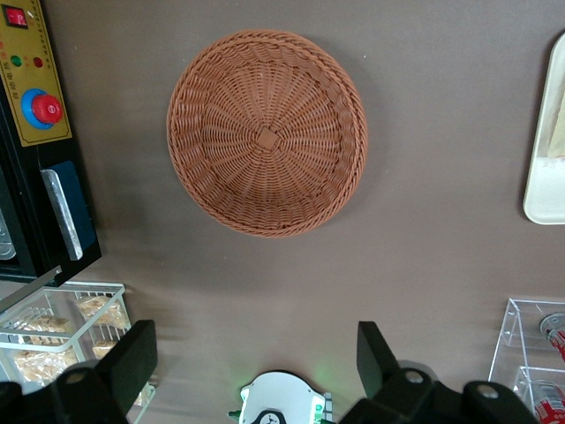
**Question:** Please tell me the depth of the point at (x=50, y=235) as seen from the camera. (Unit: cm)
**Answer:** about 53.9 centimeters

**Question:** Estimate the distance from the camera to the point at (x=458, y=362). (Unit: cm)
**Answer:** about 64.4 centimeters

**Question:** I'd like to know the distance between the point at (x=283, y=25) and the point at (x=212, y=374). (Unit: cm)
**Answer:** about 71.9 centimeters

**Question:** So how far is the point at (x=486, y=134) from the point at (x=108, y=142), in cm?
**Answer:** about 60.6 centimeters

